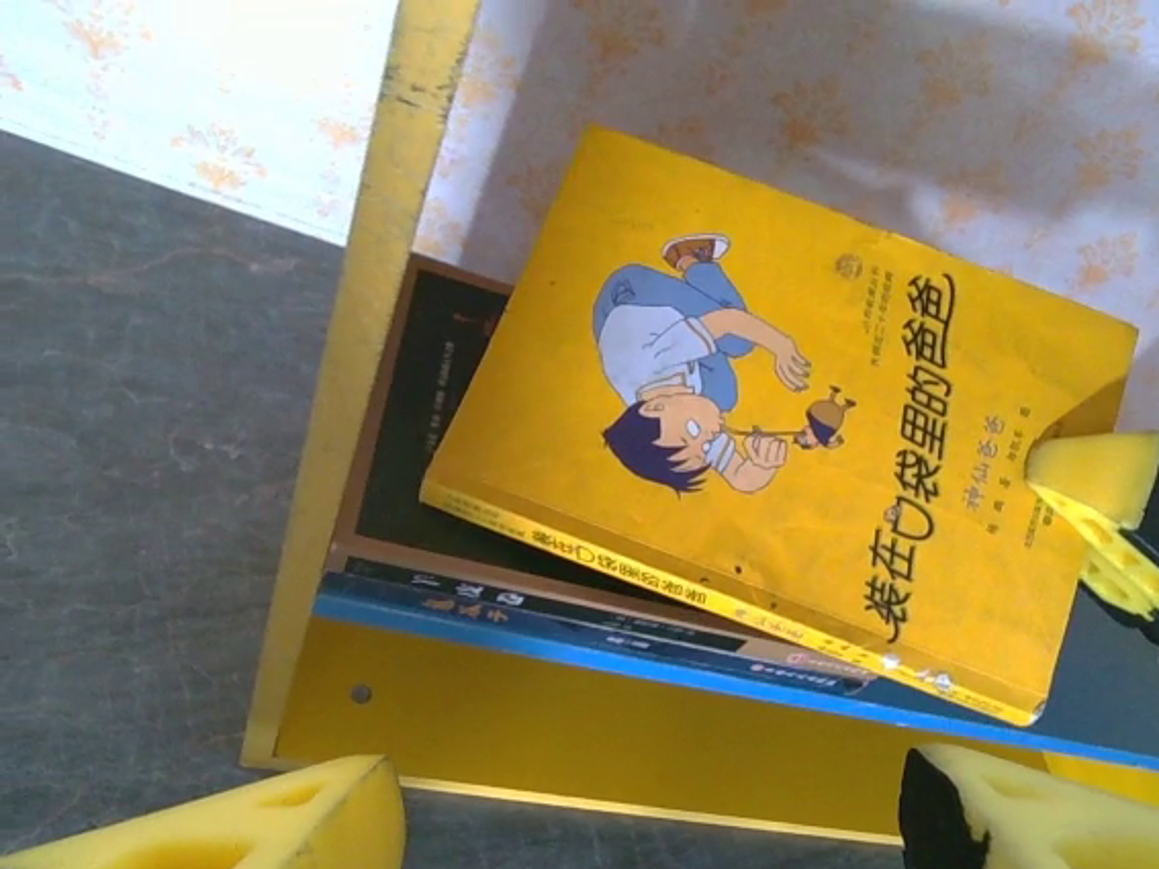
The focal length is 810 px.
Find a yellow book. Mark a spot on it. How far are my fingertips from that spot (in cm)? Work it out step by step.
Where the fingertips would meet: at (654, 790), depth ≈ 9.4 cm
Yellow book: at (787, 420), depth ≈ 26.4 cm
Ahead = object depth - fingertip depth = 26.4 - 9.4 = 17.0 cm
Right of the fingertips ≈ 4.6 cm
Down from the fingertips ≈ -5.8 cm
Distance = √(ahead² + right² + down²) = √(17.0² + 4.6² + (-5.8)²) = 18.5 cm
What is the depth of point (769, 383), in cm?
26.6
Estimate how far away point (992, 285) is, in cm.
28.7
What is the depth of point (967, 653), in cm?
25.2
